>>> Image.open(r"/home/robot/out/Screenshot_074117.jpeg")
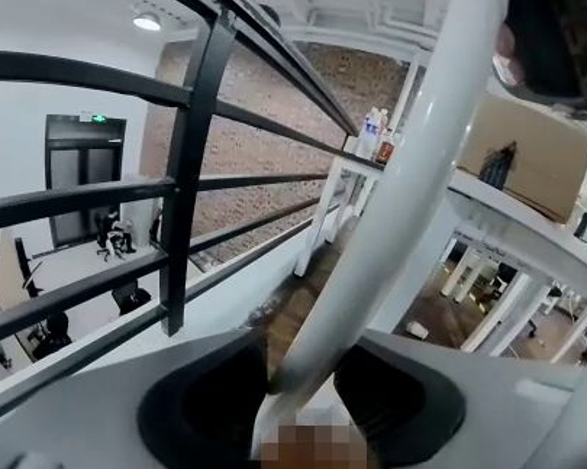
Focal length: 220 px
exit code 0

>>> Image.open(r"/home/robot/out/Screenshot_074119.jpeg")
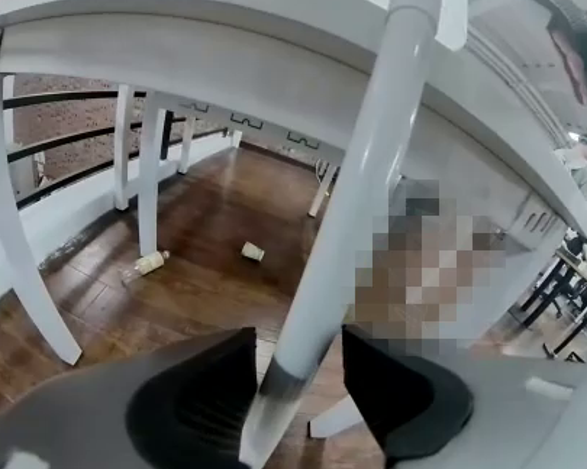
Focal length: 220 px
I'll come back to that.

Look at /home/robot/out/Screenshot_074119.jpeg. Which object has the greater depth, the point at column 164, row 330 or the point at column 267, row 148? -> point at column 267, row 148
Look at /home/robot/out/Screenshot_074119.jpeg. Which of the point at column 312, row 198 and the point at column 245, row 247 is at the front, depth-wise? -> point at column 245, row 247
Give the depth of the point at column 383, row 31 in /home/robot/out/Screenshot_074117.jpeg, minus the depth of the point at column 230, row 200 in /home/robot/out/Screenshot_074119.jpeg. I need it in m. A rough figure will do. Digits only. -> 0.6
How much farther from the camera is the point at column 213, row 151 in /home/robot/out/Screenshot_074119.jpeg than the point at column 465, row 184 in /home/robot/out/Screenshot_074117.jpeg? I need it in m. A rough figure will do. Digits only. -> 2.0
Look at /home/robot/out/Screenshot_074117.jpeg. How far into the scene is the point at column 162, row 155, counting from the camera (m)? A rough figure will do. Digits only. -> 4.7
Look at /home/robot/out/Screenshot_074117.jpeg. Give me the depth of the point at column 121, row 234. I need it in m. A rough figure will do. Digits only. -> 4.7
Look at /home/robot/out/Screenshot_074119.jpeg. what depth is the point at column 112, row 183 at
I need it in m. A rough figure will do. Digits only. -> 1.0
